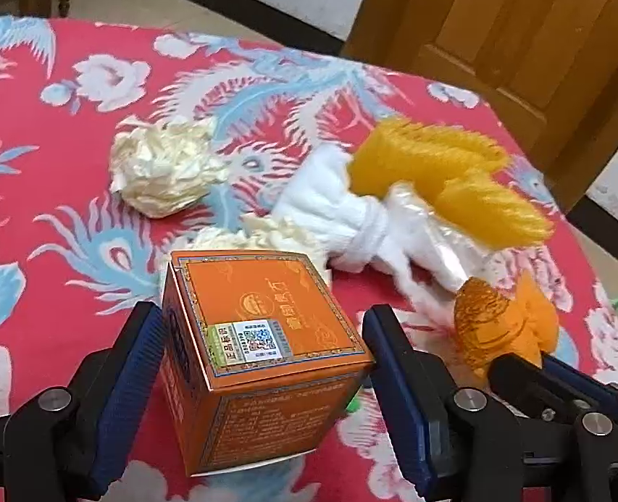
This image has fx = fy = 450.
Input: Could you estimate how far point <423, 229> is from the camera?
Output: Approximately 24.5 centimetres.
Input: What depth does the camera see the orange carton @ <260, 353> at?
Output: Approximately 10.2 centimetres.
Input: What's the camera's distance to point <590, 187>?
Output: Approximately 130.9 centimetres.
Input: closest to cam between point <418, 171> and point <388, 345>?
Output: Point <388, 345>.
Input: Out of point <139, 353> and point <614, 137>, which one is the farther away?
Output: Point <614, 137>.
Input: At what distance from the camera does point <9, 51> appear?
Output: Approximately 26.9 centimetres.
